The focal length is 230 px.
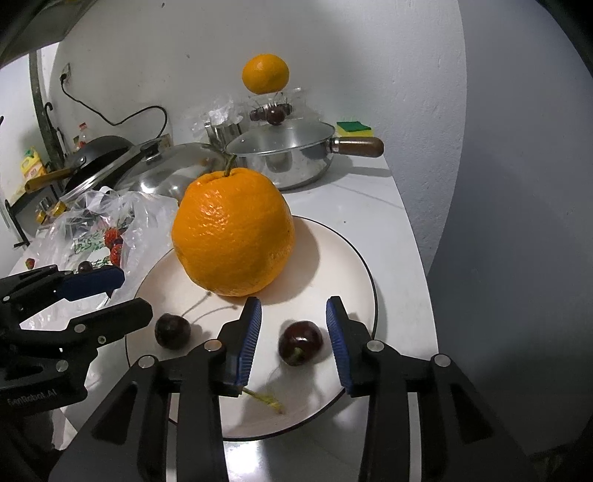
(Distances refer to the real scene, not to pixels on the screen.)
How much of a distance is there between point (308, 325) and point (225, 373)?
6.4 centimetres

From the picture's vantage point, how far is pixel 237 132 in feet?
1.670

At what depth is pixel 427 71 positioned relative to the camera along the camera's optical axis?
36.5cm

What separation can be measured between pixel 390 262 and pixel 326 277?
0.209 ft

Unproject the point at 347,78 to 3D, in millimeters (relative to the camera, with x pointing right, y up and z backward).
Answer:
(130, 397, -437)

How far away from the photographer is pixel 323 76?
1.464 feet

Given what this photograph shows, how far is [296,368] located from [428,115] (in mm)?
618

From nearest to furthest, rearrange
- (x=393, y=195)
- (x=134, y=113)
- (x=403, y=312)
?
(x=403, y=312) → (x=393, y=195) → (x=134, y=113)

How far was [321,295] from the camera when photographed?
0.166m

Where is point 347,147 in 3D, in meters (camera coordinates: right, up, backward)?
(0.073, 0.128, -0.282)

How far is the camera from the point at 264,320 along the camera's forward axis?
0.157 m

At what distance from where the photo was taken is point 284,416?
96mm

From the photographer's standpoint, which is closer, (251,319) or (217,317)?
(251,319)

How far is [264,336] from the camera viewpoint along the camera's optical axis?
147 mm

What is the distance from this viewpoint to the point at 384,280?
0.179m

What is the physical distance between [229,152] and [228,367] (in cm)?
28.9

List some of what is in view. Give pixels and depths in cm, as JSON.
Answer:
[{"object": "plate", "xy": [348, 251], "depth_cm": 16.5}]

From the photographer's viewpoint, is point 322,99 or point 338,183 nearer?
point 338,183
